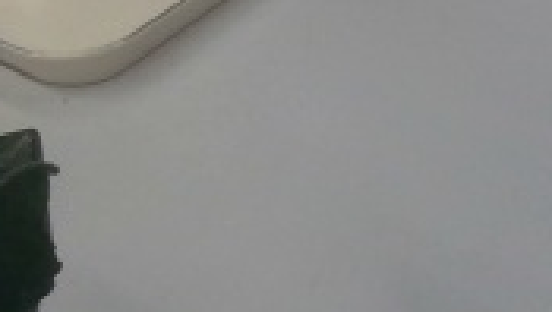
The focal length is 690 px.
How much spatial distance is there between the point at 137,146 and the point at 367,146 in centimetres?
8.0

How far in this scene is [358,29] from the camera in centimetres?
29.5

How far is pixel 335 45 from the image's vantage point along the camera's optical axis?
0.937 feet

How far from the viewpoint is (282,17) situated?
0.301 m

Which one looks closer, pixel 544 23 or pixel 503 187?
pixel 503 187

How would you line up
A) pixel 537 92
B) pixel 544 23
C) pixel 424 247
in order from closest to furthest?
pixel 424 247
pixel 537 92
pixel 544 23

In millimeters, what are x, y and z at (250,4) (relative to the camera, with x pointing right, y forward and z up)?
(-11, 308, 69)

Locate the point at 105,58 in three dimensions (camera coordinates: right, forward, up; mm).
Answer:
(-62, 253, 36)

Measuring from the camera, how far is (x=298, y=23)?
11.69 inches

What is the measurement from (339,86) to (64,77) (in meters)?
0.103

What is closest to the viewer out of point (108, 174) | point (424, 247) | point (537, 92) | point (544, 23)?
point (424, 247)

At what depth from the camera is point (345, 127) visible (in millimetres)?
248

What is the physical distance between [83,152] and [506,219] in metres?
0.141

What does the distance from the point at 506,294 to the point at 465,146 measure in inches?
2.47

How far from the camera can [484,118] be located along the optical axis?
25.3 centimetres

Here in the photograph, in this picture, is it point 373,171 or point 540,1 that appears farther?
point 540,1

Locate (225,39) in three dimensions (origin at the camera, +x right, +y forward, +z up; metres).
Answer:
(-0.021, 0.288, 0.049)

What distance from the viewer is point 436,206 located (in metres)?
0.220

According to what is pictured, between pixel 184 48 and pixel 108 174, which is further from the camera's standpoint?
pixel 184 48

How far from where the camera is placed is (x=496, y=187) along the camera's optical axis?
22.6 centimetres

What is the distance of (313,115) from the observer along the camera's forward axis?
0.252 metres

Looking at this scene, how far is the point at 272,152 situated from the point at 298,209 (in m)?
0.027
